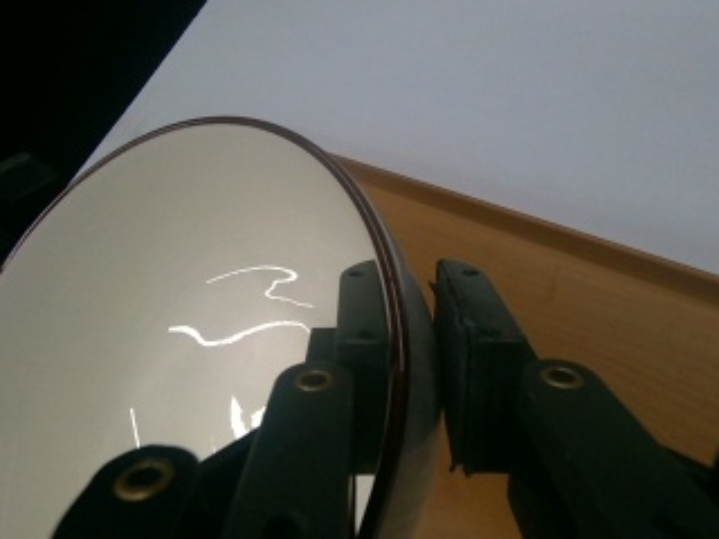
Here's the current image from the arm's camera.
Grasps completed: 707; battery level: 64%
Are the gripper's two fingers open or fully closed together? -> The gripper is open, with a gap between its two fingers.
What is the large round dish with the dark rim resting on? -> It is resting on a brown, wood-like surface.
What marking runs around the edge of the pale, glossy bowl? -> A thin dark brown band
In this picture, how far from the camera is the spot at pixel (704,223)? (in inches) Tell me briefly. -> Approximately 8.4 in.
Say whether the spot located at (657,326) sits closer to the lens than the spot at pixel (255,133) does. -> no
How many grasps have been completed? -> 707 grasps have been completed.
